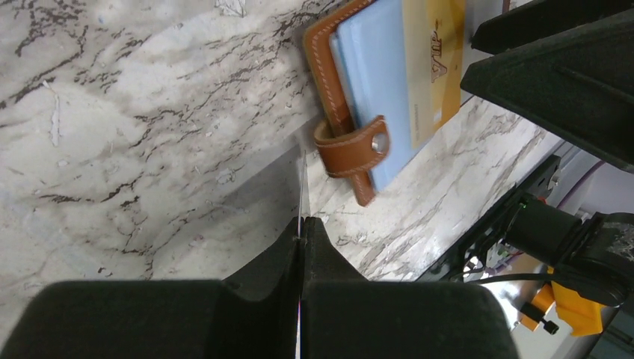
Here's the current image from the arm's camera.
How far left or right should I steer the arm to line up with the card holder at [353, 149], in mm? Tell me briefly.
Maybe 22mm right.
How far is the card holder at [353, 149] beyond where the jaws currently end, along the gripper axis, in mm? Tell me briefly.
Something like 22mm.
